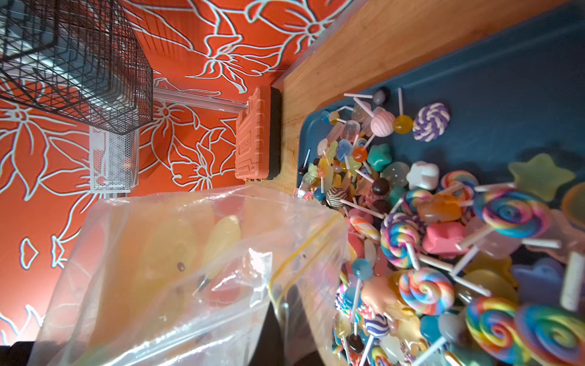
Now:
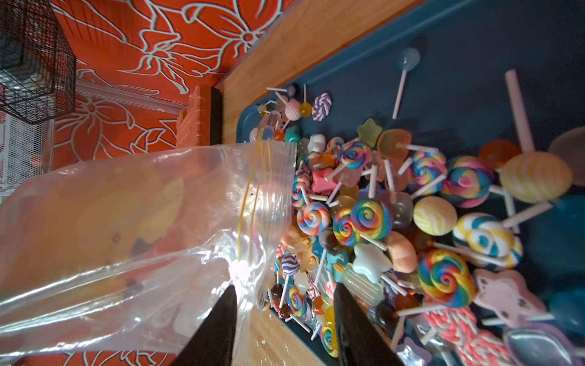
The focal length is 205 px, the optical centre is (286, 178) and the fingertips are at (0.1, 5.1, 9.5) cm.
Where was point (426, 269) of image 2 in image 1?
out of view
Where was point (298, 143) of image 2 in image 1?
[389, 168]
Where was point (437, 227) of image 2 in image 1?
out of view
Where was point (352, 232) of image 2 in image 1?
[513, 345]
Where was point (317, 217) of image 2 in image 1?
[435, 292]
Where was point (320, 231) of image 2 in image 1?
[439, 312]
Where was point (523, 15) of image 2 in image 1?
out of view
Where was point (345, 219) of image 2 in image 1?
[496, 317]
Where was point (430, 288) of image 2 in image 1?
out of view
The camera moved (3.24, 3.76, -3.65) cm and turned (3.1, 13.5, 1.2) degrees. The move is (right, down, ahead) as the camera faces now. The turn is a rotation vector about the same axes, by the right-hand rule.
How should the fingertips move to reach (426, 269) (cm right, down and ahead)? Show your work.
Match in image 1: out of view, so can't triangulate
Depth by eye ≈ 12.0 cm
Right of the camera ≈ 8.2 cm
Down from the camera ≈ 5.0 cm
Offset = (right, down, depth) − fingertips = (8.2, 5.0, 12.0) − (0.1, 5.1, 9.5) = (8.1, -0.1, 2.5) cm
Is that point where the fingertips would close? no
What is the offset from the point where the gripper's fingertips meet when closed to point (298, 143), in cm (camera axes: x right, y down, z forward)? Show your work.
Match in image 1: (389, 168)
Lens distortion: small
Corrected for the turn = (389, 168) rotated by (-3.1, -13.5, -1.2) degrees = (334, 178)
Parallax in x = 334 − 298 = 36 px
Pixels from centre = 334 − 286 = 48 px
Depth = (focal length × move right − pixels from centre × move ahead) ÷ parallax = (205 × 3.24 − 48 × (-3.65)) ÷ 36 = (664.2 − (-175.2)) ÷ 36 = 839.4 ÷ 36 = 23.3 cm
Right of the camera ≈ 1.4 cm
Down from the camera ≈ -3.7 cm
Offset = (right, down, depth) − fingertips = (1.4, -3.7, 23.3) − (0.1, 5.1, 9.5) = (1.3, -8.8, 13.8) cm
Is that point where the fingertips would close? no
